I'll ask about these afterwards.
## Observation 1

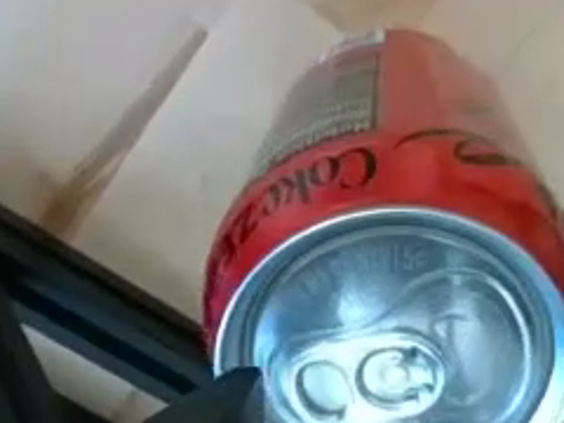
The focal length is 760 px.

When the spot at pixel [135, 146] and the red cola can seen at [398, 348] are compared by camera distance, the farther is the spot at pixel [135, 146].
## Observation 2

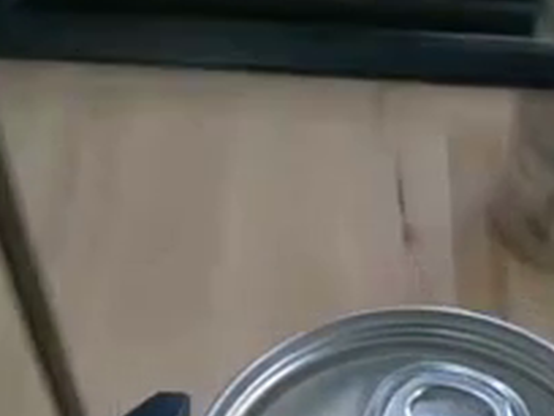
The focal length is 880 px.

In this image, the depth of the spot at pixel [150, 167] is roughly 36.3 cm.
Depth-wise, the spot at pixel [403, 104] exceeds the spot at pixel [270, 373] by 28.8 cm.
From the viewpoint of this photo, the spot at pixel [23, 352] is 30.6 cm away.
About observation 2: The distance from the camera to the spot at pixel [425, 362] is 10.1 cm.
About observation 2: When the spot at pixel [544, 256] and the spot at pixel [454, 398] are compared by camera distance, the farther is the spot at pixel [544, 256].
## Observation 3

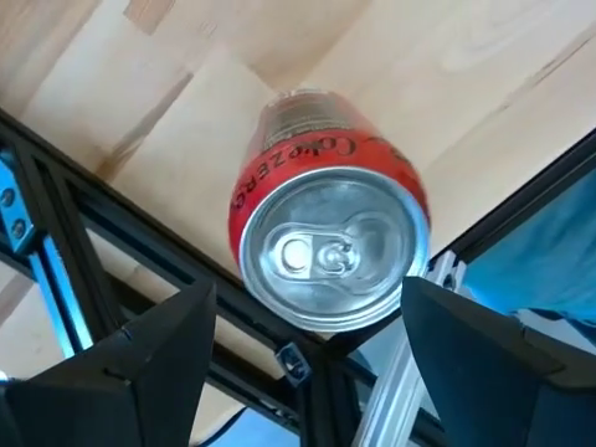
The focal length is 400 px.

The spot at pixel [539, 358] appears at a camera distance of 6.5 cm.
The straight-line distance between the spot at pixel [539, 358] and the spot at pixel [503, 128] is 19.5 cm.
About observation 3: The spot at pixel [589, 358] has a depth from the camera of 6.5 cm.
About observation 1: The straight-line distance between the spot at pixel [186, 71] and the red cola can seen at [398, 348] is 13.6 cm.
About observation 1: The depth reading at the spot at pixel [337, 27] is 21.2 cm.
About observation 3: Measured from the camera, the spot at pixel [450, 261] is 26.6 cm away.
